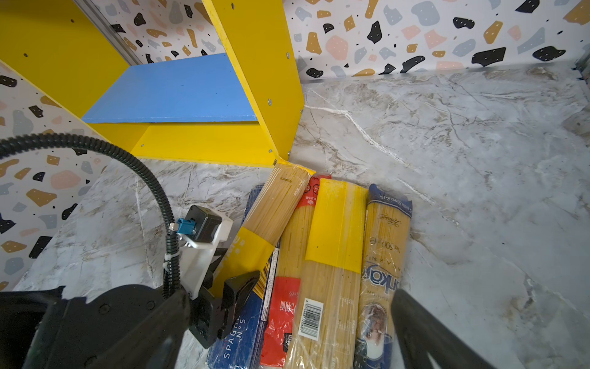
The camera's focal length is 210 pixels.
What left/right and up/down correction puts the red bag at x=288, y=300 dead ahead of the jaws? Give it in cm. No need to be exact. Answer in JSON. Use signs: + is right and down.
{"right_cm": 0, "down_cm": 18}
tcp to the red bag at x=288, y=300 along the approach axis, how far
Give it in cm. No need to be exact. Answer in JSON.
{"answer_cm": 13}
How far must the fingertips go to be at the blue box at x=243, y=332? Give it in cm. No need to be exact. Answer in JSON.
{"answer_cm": 25}
